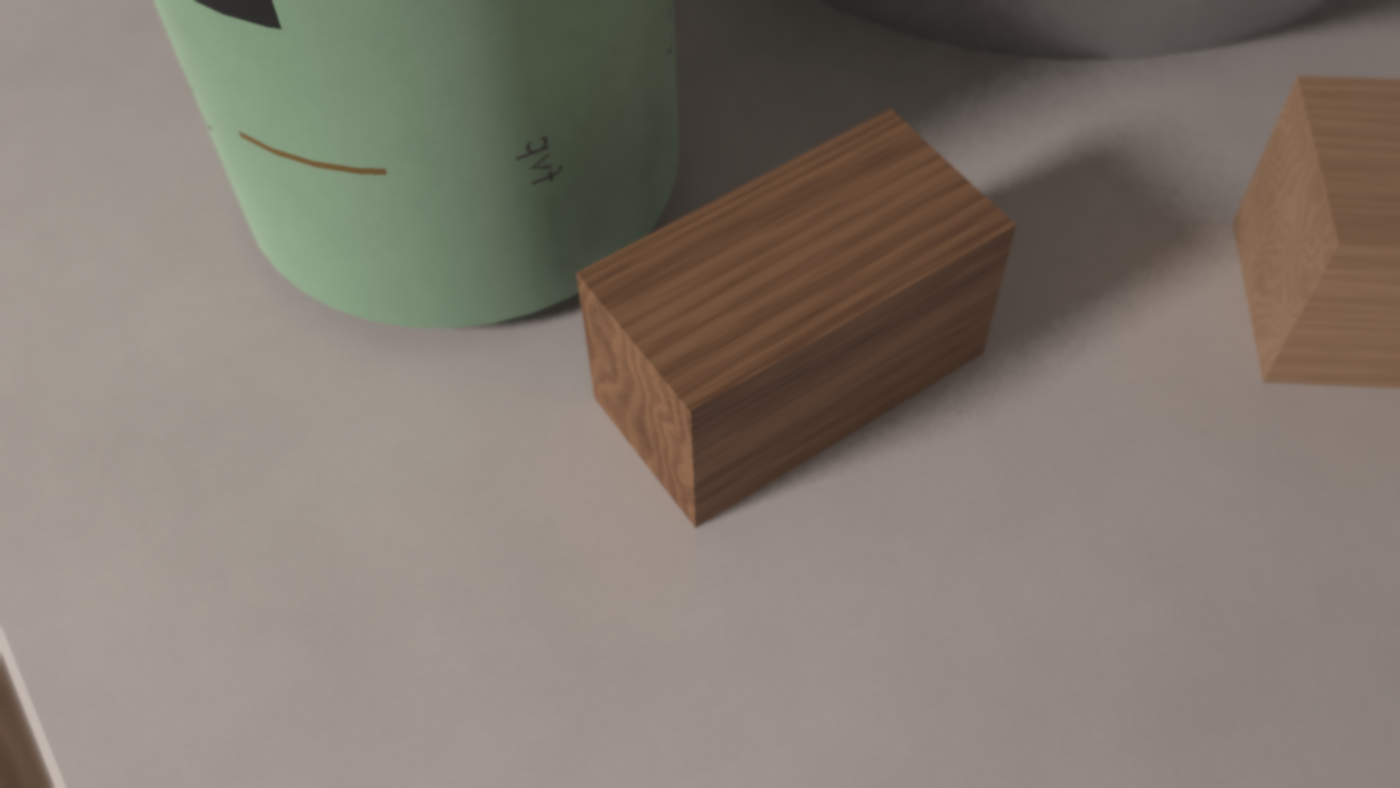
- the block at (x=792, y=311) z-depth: 222 millimeters
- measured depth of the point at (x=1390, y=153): 235 millimeters
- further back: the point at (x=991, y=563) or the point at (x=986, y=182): the point at (x=986, y=182)
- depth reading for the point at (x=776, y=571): 236 millimeters
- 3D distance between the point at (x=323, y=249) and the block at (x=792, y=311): 85 millimeters
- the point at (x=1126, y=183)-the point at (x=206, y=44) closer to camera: the point at (x=206, y=44)
